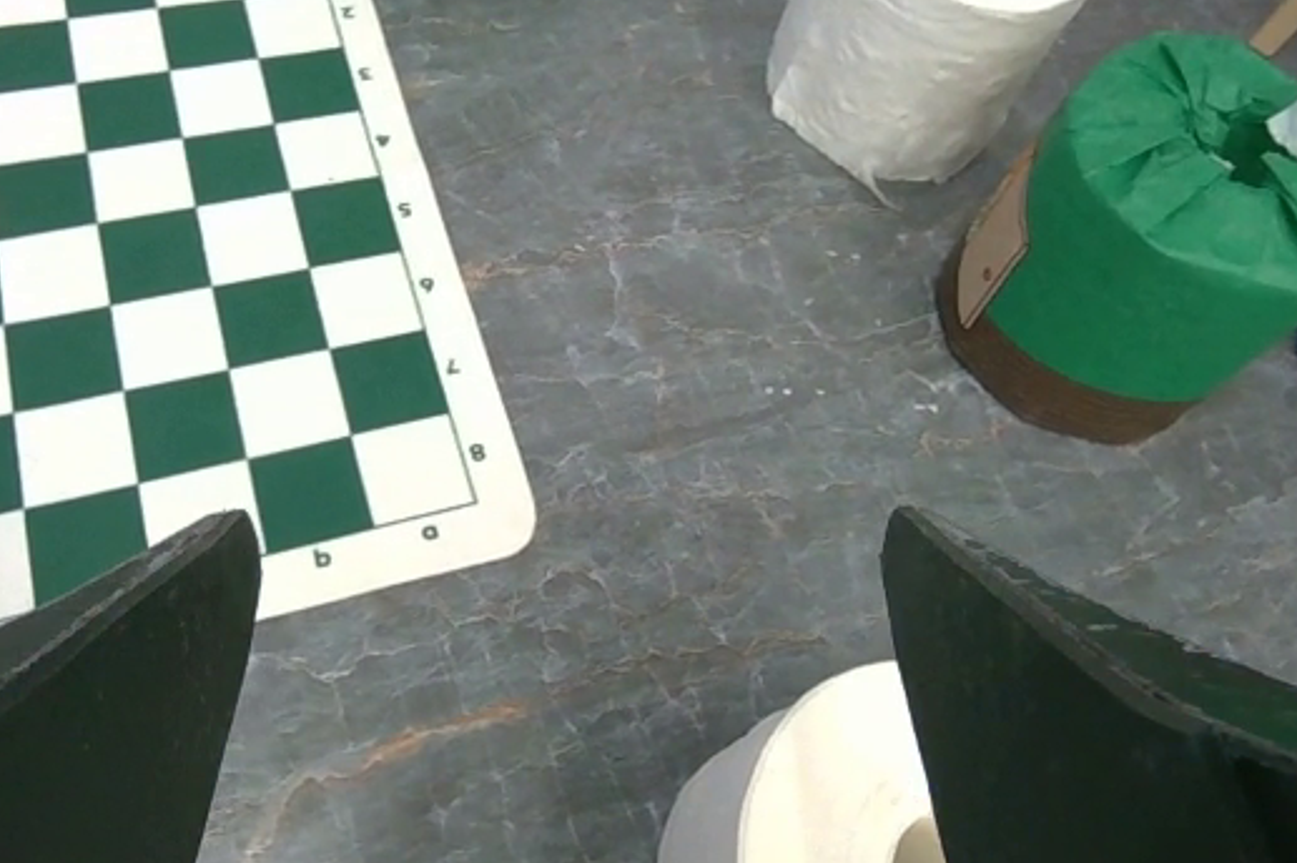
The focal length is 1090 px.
To approach the green-wrapped roll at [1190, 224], should a gripper at the image's centre head right or left in the picture?
a. right b. left
a
Compared with the right side of the image, does the left side show less or more of the green-wrapped roll?
a. less b. more
a
